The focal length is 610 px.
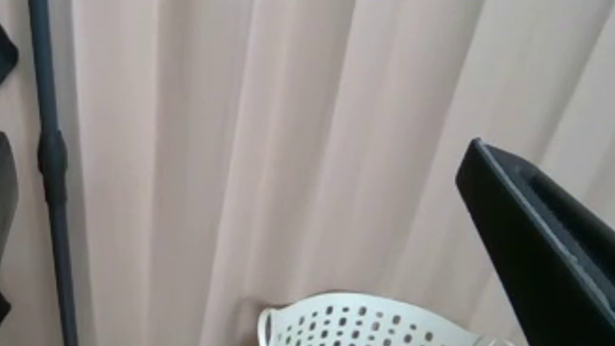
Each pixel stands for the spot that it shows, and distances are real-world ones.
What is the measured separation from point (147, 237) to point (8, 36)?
434 millimetres

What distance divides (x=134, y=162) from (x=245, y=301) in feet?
1.32

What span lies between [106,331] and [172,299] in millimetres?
166

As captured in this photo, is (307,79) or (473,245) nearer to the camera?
(307,79)

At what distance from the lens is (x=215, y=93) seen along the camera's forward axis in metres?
0.89

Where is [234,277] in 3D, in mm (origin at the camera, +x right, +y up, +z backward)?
(-143, -200, -1147)

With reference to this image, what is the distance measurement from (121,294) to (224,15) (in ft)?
1.97

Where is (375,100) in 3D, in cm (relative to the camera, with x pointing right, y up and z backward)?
(9.8, 11.1, -97.1)

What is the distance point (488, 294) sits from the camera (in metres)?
1.37

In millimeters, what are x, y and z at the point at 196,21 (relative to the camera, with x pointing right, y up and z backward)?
(-153, 206, -819)

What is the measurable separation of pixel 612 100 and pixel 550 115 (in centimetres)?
10.4

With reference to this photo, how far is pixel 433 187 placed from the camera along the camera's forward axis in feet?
3.69

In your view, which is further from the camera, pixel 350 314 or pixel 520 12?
pixel 350 314

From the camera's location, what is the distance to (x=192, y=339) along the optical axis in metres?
1.23

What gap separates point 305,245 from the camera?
1145mm

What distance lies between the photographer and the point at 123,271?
1099mm

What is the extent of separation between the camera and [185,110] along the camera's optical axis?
0.90 m

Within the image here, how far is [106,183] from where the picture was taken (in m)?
0.97

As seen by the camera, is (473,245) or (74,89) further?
(473,245)

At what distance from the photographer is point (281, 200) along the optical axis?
105.7 centimetres

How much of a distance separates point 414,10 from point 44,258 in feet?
2.42
